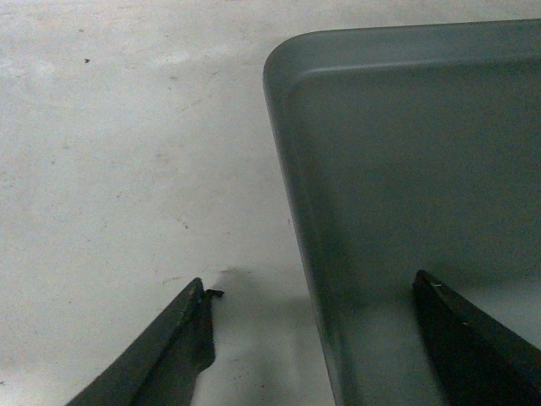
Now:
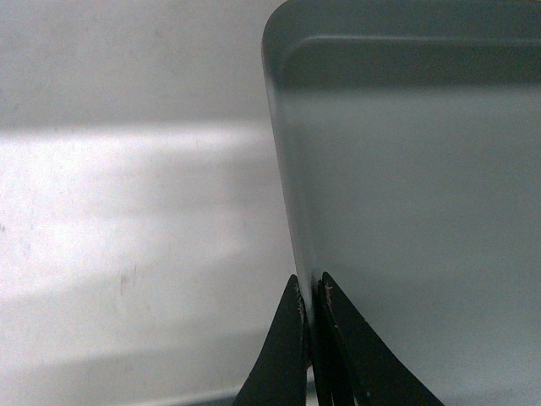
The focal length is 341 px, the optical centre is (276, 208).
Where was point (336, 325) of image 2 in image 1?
on the gripper
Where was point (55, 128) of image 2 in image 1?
out of view
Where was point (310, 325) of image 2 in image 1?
on the gripper
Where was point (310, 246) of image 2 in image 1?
moved
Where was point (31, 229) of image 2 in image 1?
out of view
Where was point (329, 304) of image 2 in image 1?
on the gripper
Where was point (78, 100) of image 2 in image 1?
[24, 278]
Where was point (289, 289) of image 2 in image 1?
on the gripper
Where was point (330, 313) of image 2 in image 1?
on the gripper
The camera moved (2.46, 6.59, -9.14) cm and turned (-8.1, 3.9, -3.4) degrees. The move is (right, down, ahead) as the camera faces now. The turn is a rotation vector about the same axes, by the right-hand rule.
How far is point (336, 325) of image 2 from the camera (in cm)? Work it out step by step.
In image 1: it moves with the camera, so can't triangulate
Depth ≈ 7.7 cm
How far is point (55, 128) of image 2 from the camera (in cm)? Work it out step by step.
In image 1: out of view, so can't triangulate
Depth ≈ 18.8 cm
